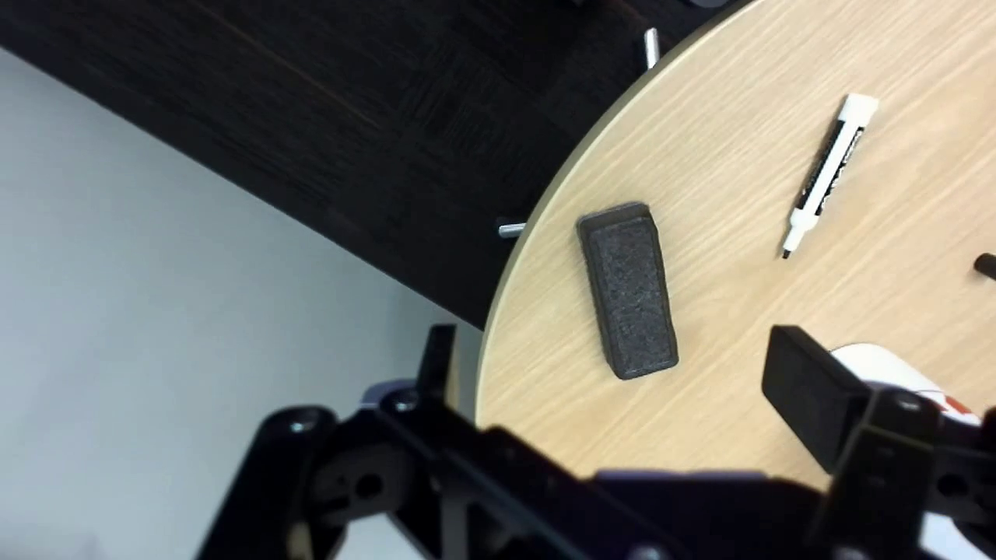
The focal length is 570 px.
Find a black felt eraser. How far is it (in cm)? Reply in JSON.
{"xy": [617, 230], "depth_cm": 38.1}
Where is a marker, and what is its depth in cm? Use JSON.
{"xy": [859, 107], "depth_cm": 37.6}
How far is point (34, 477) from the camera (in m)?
0.443
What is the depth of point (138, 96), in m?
1.009
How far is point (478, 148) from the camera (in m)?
1.072
